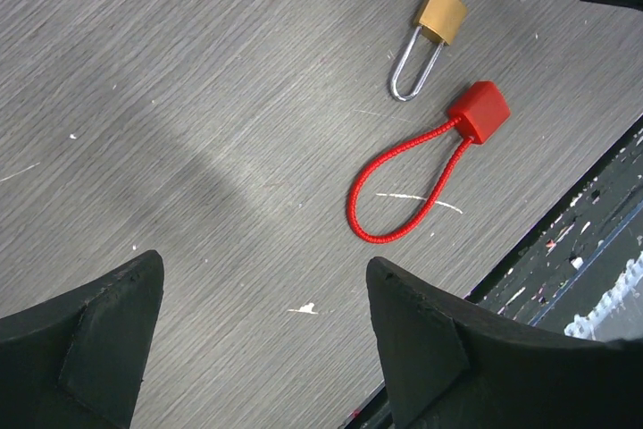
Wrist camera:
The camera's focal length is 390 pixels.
the small brass padlock at (446, 22) side relative to gripper (left/right): Right.
the small brass padlock at (446, 22) forward offset from fingertips along the gripper's pointing direction: 17.7 cm.
